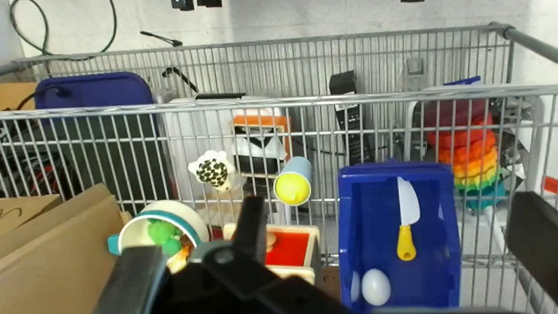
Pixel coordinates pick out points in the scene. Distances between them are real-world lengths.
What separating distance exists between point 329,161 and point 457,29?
0.513m

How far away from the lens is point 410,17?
1188 millimetres

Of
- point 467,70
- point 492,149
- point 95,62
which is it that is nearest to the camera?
point 492,149

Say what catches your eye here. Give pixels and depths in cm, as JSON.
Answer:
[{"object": "yellow-handled knife", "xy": [408, 209], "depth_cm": 61.0}, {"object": "blue bin", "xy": [431, 276], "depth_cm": 59.8}]

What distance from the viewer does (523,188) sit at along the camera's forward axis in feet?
3.467

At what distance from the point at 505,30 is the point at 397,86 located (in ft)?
0.963

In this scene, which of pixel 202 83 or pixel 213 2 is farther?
pixel 202 83

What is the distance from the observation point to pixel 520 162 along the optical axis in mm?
1025

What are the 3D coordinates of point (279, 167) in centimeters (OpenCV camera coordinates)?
(0.1, 2.4, 102.4)

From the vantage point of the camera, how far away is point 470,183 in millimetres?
964

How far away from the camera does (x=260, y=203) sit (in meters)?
0.146

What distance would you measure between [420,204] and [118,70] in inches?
43.18

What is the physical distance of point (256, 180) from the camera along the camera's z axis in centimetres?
105.6

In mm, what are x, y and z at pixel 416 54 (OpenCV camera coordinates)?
(362, -271, 1165)

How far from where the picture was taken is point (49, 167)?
2.968 ft

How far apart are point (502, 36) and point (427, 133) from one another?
32.6 centimetres

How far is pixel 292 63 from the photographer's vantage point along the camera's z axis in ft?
4.155
